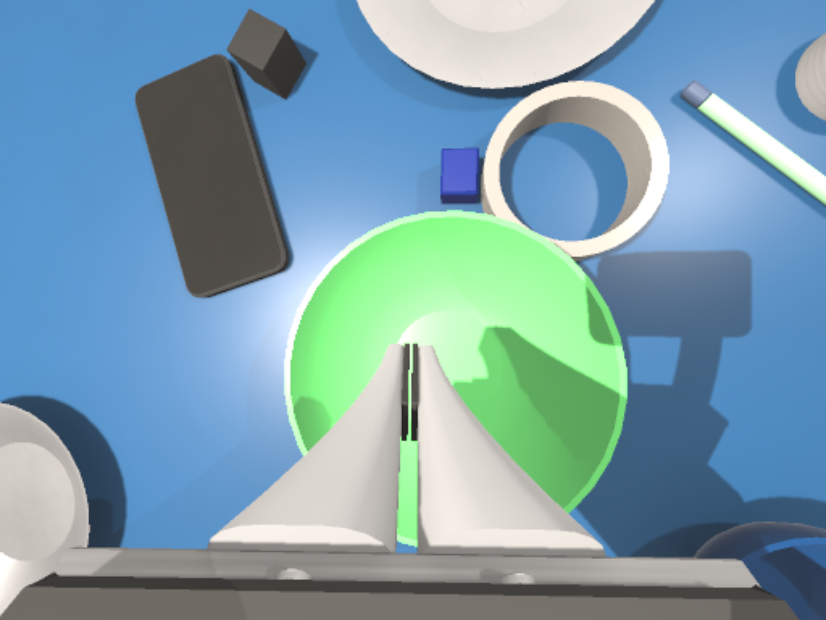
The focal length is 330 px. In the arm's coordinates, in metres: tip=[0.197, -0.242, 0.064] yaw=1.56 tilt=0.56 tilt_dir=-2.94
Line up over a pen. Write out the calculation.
Pen: pixel (757, 139)
Going straight down, the gripper lands at: (429, 340)
Error right in the image ≈ 0.173 m
Error up in the image ≈ 0.114 m
Image right, in the arm's axes = (cos(yaw), sin(yaw)) = (cos(1.56), sin(1.56)) = (0.011, 1.000)
Image up, in the arm's axes = (-sin(yaw), cos(yaw)) = (-1.000, 0.011)
Move = error right × image right + error up × image up = 0.173 × (0.011, 1.000) + 0.114 × (-1.000, 0.011) = (-0.112, 0.174) m
New position = tip + move = (0.197, -0.242) + (-0.112, 0.174) = (0.085, -0.068) m
Distance to move = √((-0.112)² + 0.174²) = 0.207 m
Lined up before moving (within 0.02 m)? 0.207 ≥ 0.02, so no
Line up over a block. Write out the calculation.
Block: pixel (458, 175)
Going straight down, the gripper lands at: (429, 340)
Error right in the image ≈ 0.015 m
Error up in the image ≈ 0.094 m
Image right, in the arm's axes = (cos(yaw), sin(yaw)) = (cos(1.56), sin(1.56)) = (0.011, 1.000)
Image up, in the arm's axes = (-sin(yaw), cos(yaw)) = (-1.000, 0.011)
Move = error right × image right + error up × image up = 0.015 × (0.011, 1.000) + 0.094 × (-1.000, 0.011) = (-0.094, 0.016) m
New position = tip + move = (0.197, -0.242) + (-0.094, 0.016) = (0.103, -0.226) m
Distance to move = √((-0.094)² + 0.016²) = 0.095 m
Lined up before moving (within 0.02 m)? 0.095 ≥ 0.02, so no
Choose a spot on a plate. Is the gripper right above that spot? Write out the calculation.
Plate: pixel (36, 502)
Going straight down, the gripper lands at: (429, 340)
Error right in the image ≈ -0.279 m
Error up in the image ≈ -0.125 m
Image right, in the arm's axes = (cos(yaw), sin(yaw)) = (cos(1.56), sin(1.56)) = (0.011, 1.000)
Image up, in the arm's axes = (-sin(yaw), cos(yaw)) = (-1.000, 0.011)
Move = error right × image right + error up × image up = -0.279 × (0.011, 1.000) + (-0.125) × (-1.000, 0.011) = (0.122, -0.280) m
New position = tip + move = (0.197, -0.242) + (0.122, -0.280) = (0.319, -0.522) m
Distance to move = √(0.122² + (-0.280)²) = 0.305 m
Lined up (within 0.02 m)? 0.305 ≥ 0.02, so no
